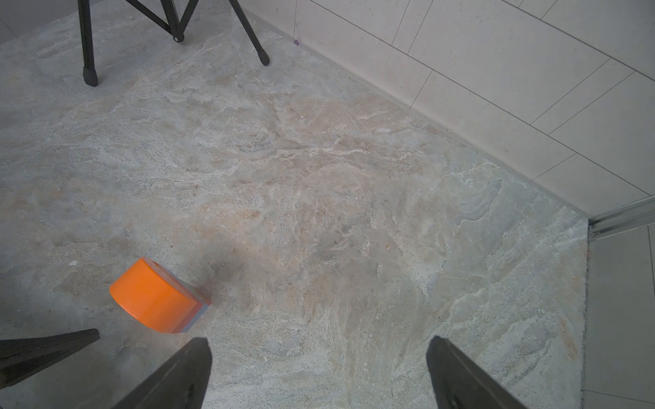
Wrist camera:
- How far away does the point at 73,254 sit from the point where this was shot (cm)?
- ~31.0 centimeters
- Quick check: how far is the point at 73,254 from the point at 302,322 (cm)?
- ~32.2 centimeters
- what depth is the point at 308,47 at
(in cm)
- ~54.7 centimeters
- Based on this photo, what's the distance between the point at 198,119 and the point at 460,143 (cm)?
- ~54.2 centimeters
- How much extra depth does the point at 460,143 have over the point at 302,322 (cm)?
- ~18.4 centimeters
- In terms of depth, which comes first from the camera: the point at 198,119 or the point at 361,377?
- the point at 361,377
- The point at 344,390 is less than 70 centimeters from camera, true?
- yes
